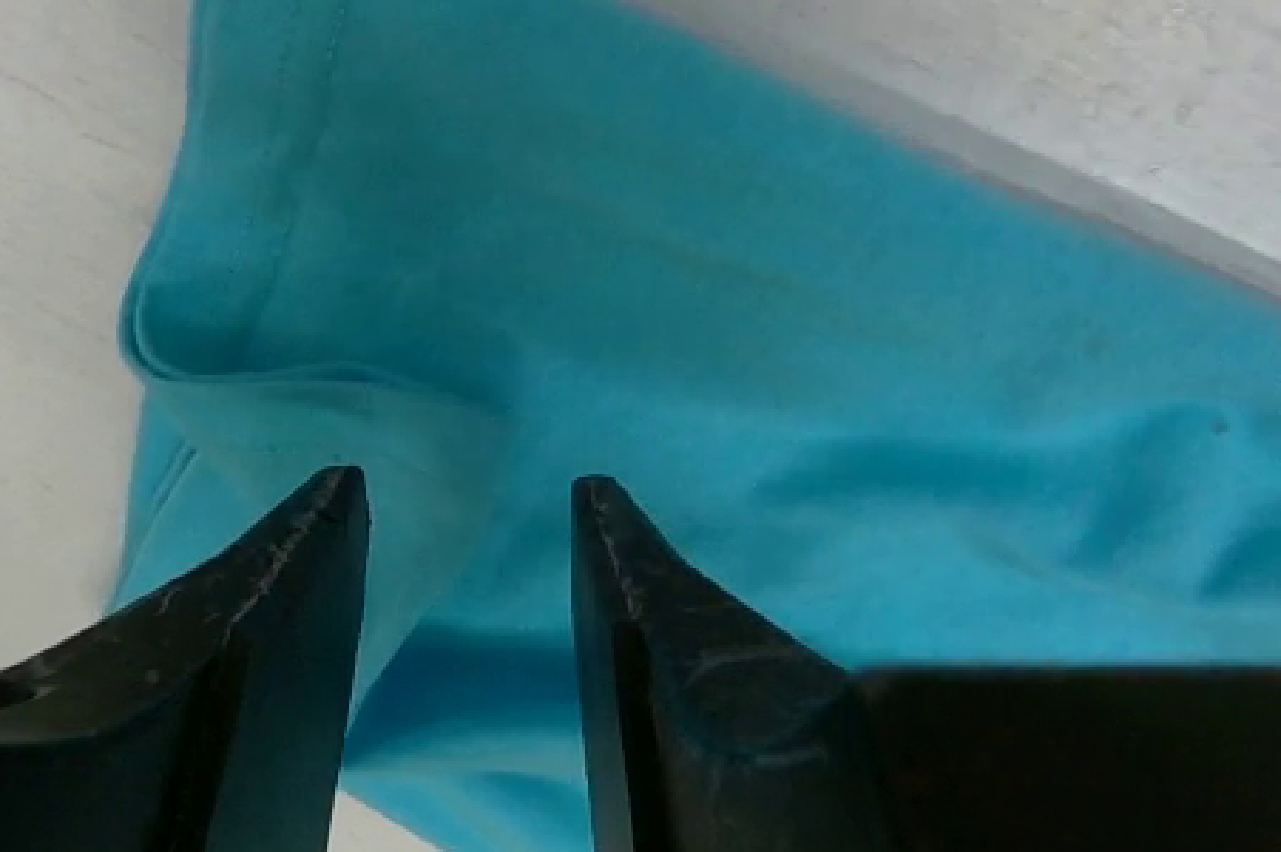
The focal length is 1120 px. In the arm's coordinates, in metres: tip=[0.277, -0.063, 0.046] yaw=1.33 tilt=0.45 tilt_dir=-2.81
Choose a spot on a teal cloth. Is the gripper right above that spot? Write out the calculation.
Teal cloth: at (498, 242)
Spot straight below the gripper: (521, 390)
Offset right in the image ≈ -0.004 m
Offset up in the image ≈ 0.024 m
Image right, in the arm's axes = (cos(yaw), sin(yaw)) = (cos(1.33), sin(1.33)) = (0.238, 0.971)
Image up, in the arm's axes = (-sin(yaw), cos(yaw)) = (-0.971, 0.238)
Move = offset right · image right + offset up · image up = -0.004 · (0.238, 0.971) + 0.024 · (-0.971, 0.238) = (-0.024, 0.002) m
Target = tip + move = (0.277, -0.063) + (-0.024, 0.002) = (0.253, -0.061) m
Length of the move = √((-0.024)² + 0.002²) = 0.024 m
Lined up (within 0.02 m)? 0.024 ≥ 0.02, so no
